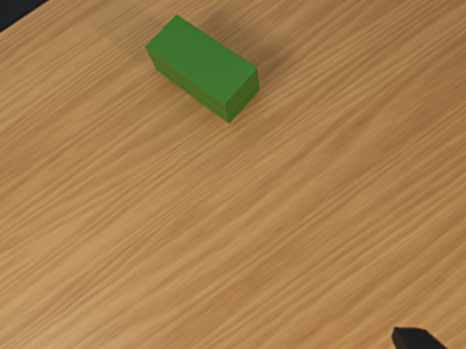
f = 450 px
<question>Tell me how far the end effector's fingertips are from the block @ x=204, y=68. (in millimeters) No need to be exact. Tell me briefly.</question>
<answer>The gap is 242mm.</answer>
<question>Where do I need to move, side to side and up and down, to be pointing at the point at x=206, y=31, in millimeters? No need to be exact. Tell me briefly.</question>
<answer>Adjust 20mm right and 6mm up.</answer>
<question>Is the point at x=206, y=31 beyond where the jaws end up after a 500mm advance along their pointing direction? Return a boolean.</question>
<answer>false</answer>
<question>gap between jaw tips and the point at x=177, y=176, in millimeters? No need to be exact. Tell me briefly.</question>
<answer>roughly 231mm</answer>
